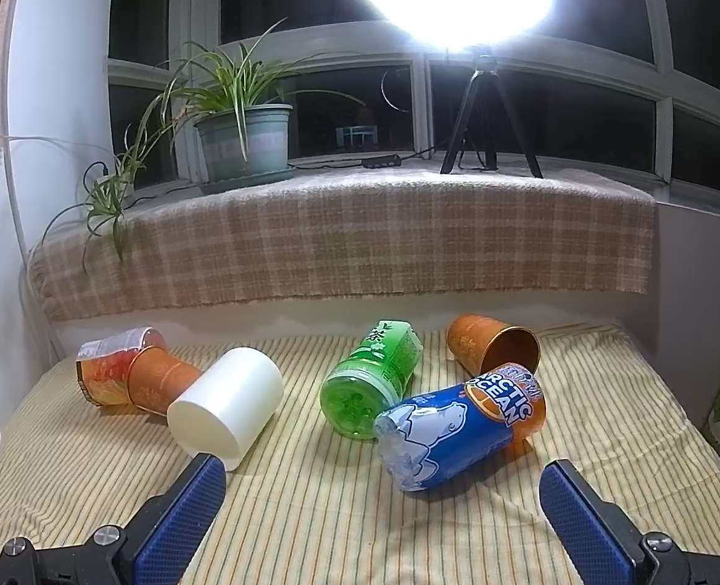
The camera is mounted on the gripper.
In this image, the depth of the blue bottle near <460, 427> is roughly 237 mm.
Relative to the camera, point <120, 68> sits at a depth of 663 mm.
Measured from the camera, the farther of point <392, 52> and the green bottle near <374, 377> is point <392, 52>.
The z-distance from the camera to point <664, 525> is 168 mm.
The depth of point <245, 42> minus the depth of point <277, 464> comes out to 695 mm.
